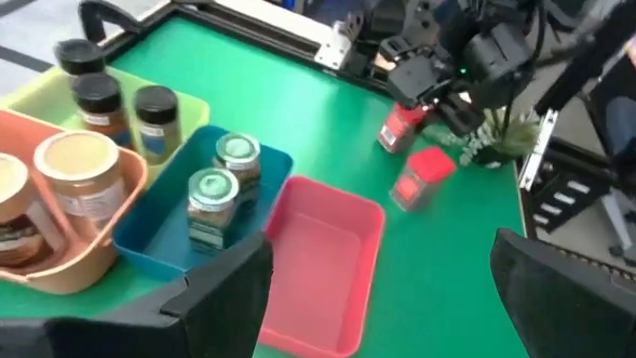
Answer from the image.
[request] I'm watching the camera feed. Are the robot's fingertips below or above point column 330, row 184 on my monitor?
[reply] Below.
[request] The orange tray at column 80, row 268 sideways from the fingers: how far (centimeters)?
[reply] Left 24.4 centimeters.
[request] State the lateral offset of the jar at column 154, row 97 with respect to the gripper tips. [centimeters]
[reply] Left 22.6 centimeters.
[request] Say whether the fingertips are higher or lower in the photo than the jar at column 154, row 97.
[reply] Lower.
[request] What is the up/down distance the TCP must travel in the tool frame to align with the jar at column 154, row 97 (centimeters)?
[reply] Up 1.8 centimeters.
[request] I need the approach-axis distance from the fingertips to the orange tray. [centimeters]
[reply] 16.2 centimeters.
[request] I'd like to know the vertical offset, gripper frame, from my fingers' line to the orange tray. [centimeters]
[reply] Down 11.3 centimeters.
